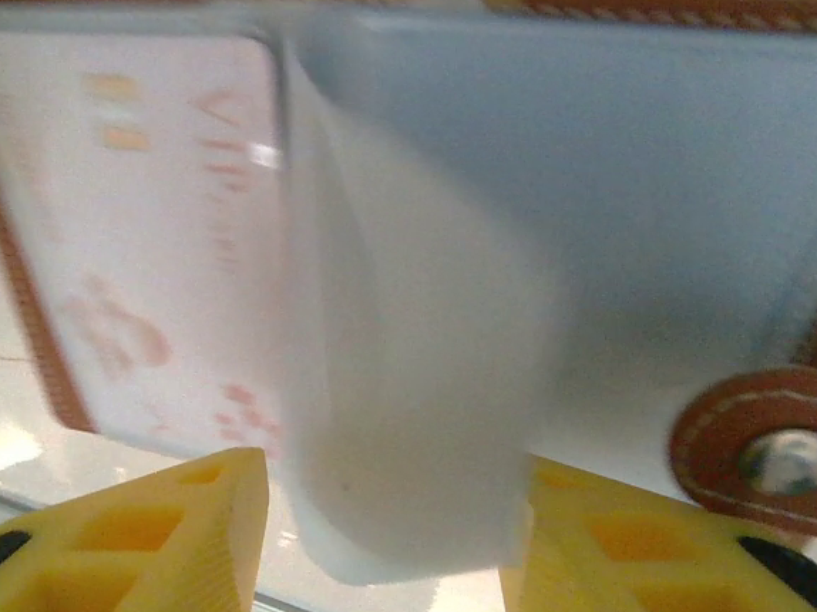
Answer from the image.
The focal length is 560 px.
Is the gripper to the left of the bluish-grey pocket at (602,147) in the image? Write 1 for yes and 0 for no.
1
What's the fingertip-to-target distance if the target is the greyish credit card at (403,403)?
0.6 inches.
